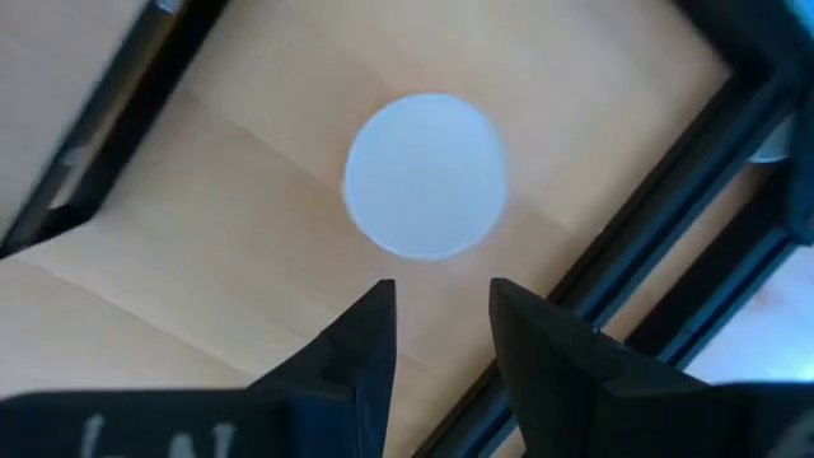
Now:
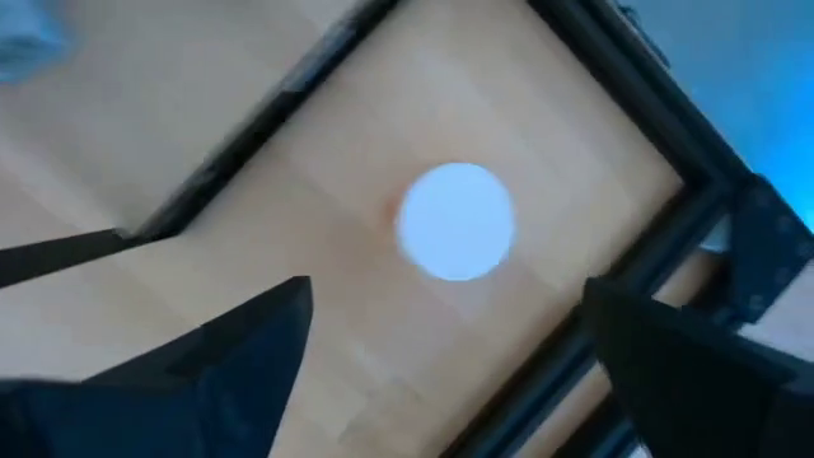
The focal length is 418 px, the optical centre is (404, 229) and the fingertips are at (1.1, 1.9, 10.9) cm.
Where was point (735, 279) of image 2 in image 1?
[793, 196]
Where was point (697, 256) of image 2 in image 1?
[746, 171]
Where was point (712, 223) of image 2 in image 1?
[770, 128]
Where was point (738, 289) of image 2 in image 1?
[795, 208]
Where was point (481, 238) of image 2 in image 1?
[460, 204]
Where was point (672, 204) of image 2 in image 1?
[716, 103]
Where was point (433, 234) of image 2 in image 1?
[390, 208]
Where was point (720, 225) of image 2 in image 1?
[780, 129]
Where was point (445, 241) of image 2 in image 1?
[410, 214]
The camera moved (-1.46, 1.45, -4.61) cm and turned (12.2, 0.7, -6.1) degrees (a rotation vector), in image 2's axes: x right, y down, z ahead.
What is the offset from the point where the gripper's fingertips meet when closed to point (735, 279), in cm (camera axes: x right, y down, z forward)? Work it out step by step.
Match in image 1: (793, 196)
Lens distortion: small
Without the rotation = (793, 196) rotated by (-12.2, -0.7, 6.1) degrees = (786, 327)
Parallax in x = 786 - 735 = 51 px
Pixels from centre = 786 - 404 = 382 px
Depth = (focal length * move right - pixels from centre * move ahead) / parallax = (418 * (-1.46) - 382 * (-4.61)) / 51 = (-610.28 - (-1761.02)) / 51 = 1150.74 / 51 = 22.6 cm
Right of the camera ~ 18.2 cm
Down from the camera ~ 2.8 cm
Offset = (right, down, depth) - fingertips = (18.2, 2.8, 22.6) - (1.1, 1.9, 10.9) = (17.1, 0.9, 11.7) cm
Is that point where the fingertips would close? no
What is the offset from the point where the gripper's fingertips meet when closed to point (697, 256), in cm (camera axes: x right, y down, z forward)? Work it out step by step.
Match in image 1: (746, 171)
Lens distortion: small
Without the rotation = (746, 171) rotated by (-12.2, -0.7, 6.1) degrees = (738, 297)
Parallax in x = 738 - 697 = 41 px
Pixels from centre = 738 - 404 = 334 px
Depth = (focal length * move right - pixels from centre * move ahead) / parallax = (418 * (-1.46) - 334 * (-4.61)) / 41 = (-610.28 - (-1539.74)) / 41 = 929.46 / 41 = 22.7 cm
Right of the camera ~ 16.1 cm
Down from the camera ~ 1.5 cm
Offset = (right, down, depth) - fingertips = (16.1, 1.5, 22.7) - (1.1, 1.9, 10.9) = (15.0, -0.4, 11.8) cm
Is that point where the fingertips would close? no
